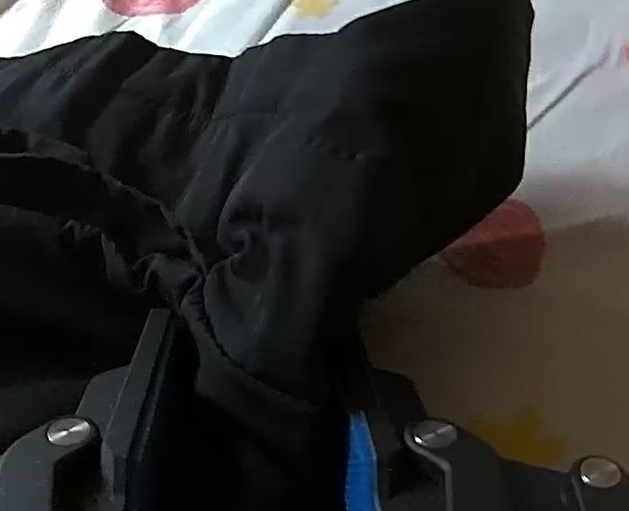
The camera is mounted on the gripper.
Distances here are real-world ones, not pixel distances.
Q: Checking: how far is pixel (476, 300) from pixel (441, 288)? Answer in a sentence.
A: I get 0.4 inches.
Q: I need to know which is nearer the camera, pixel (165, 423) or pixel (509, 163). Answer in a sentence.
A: It looks like pixel (165, 423) is nearer.
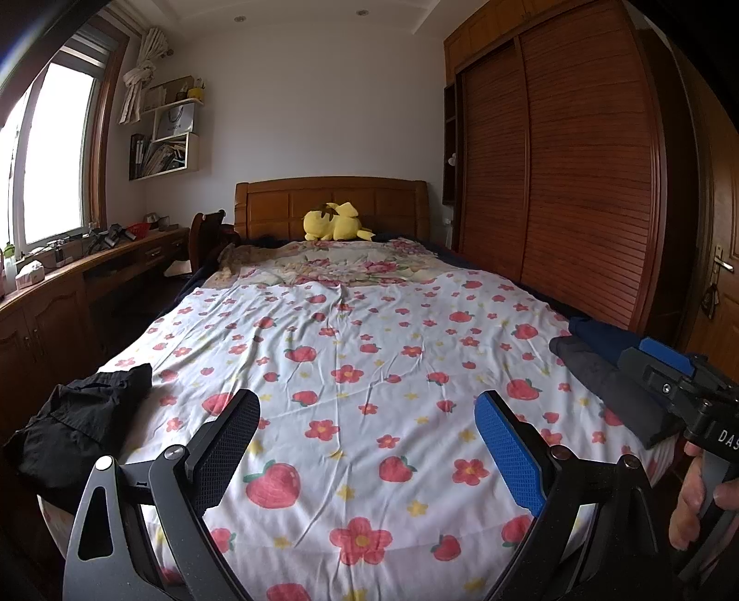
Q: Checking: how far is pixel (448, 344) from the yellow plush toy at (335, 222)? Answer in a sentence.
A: I get 44.2 inches.
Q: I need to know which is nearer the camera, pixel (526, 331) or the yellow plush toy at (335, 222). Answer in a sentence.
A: It looks like pixel (526, 331) is nearer.
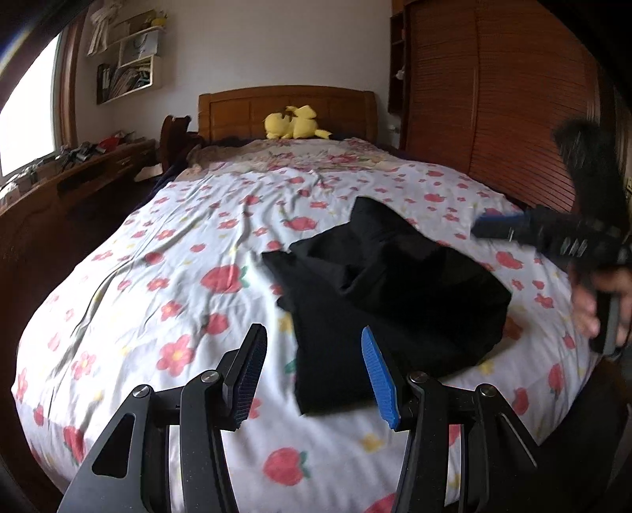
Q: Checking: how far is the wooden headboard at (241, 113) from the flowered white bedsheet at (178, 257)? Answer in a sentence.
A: I get 68.3 inches.
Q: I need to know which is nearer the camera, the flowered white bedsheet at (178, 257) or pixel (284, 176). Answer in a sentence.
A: It looks like the flowered white bedsheet at (178, 257) is nearer.
